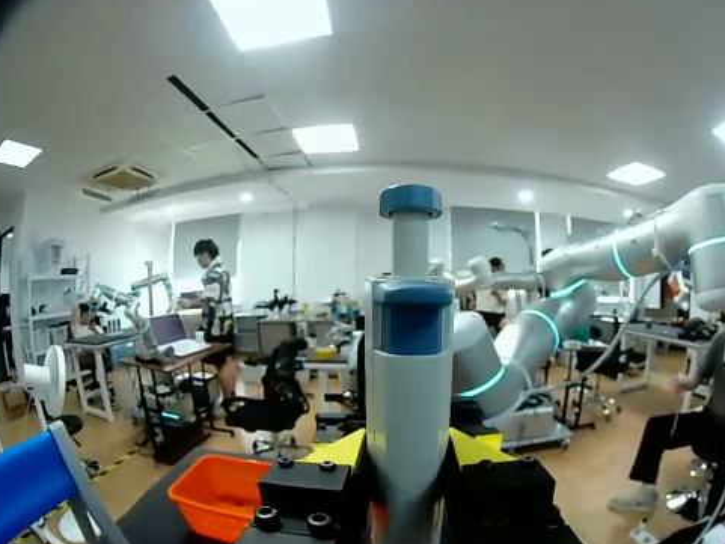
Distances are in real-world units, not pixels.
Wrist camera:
Question: Tell me the distance between the spot at pixel (413, 97) and the spot at pixel (148, 175). Round it. Write numbers in words.
Answer: Three hundred twenty-six centimetres.

Question: Which is nearer to us in this shot, the spot at pixel (249, 201) or the spot at pixel (602, 140)?
Answer: The spot at pixel (602, 140).

Question: distance the spot at pixel (198, 128) and the spot at pixel (228, 377)
Round it. Write numbers in words.
Answer: Two hundred thirty-one centimetres.

Question: How far off is the spot at pixel (148, 175) from whoever took this picture? Round it. Write numbers in words.
Answer: Three hundred twenty-seven centimetres.

Question: Distance of the spot at pixel (228, 377) from the lens? Round it. Write numbers in words.
Answer: Two hundred sixty-four centimetres.

Question: Which lies at the greater depth: the spot at pixel (281, 174) or the spot at pixel (413, 97)?
Answer: The spot at pixel (281, 174).

Question: What's the range from the camera to the spot at pixel (198, 128)? Round it. Write numbers in words.
Answer: Two hundred forty-nine centimetres.

Question: Could you tell me how far apart the spot at pixel (249, 201) and the spot at pixel (602, 140) really are? Round it. Write numbers in words.
Answer: Four hundred seventy-five centimetres.

